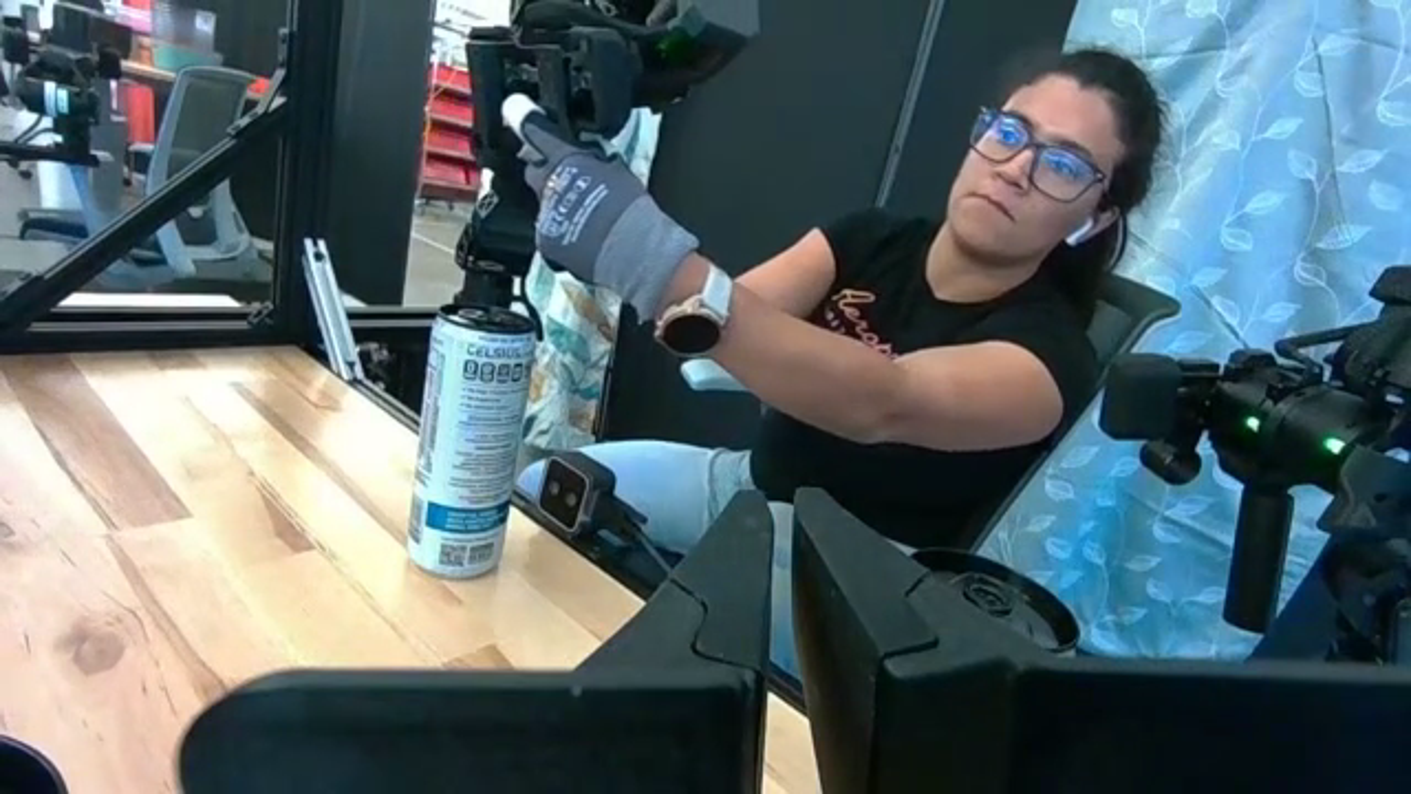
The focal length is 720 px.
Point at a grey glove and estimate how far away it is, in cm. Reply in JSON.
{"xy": [609, 239], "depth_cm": 40.4}
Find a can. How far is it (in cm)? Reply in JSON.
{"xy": [481, 338], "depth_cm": 39.2}
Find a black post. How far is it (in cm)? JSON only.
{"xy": [305, 109], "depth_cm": 64.2}
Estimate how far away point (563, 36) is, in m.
0.385
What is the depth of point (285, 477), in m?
0.494
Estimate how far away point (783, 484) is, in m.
0.778
